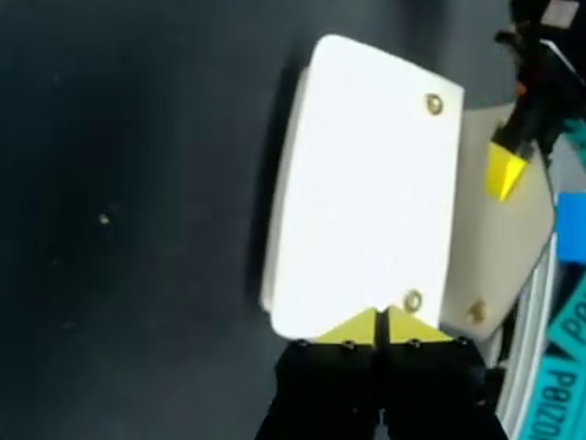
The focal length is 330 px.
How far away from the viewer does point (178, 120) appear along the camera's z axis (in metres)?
0.21

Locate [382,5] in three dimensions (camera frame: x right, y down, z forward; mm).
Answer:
(86, -234, 301)

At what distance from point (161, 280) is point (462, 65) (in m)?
0.45

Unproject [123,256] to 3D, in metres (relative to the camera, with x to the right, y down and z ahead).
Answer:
(-0.112, 0.026, 0.197)

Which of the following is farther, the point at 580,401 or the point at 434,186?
the point at 580,401

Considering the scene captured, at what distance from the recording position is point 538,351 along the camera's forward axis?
664 millimetres

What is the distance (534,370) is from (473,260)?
76.6 centimetres

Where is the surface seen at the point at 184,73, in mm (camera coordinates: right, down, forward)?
(-81, -97, 210)

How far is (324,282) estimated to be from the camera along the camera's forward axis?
20.1 cm

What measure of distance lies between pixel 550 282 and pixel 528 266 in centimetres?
70.4

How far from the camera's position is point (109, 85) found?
0.601 ft

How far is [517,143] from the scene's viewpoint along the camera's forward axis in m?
0.19

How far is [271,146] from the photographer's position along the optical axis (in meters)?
0.25

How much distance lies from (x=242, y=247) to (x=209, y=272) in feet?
0.10

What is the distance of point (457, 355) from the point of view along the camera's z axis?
0.242 feet

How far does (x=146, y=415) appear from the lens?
0.653 feet

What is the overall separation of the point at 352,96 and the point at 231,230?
0.12 meters

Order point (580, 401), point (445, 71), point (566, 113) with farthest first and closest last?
point (580, 401) > point (445, 71) > point (566, 113)

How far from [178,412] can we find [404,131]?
26.4 cm

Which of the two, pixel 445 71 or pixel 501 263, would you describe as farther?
pixel 445 71

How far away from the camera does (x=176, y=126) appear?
21.1 cm

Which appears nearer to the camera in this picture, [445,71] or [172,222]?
[172,222]

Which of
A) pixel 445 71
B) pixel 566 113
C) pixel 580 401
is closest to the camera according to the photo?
pixel 566 113
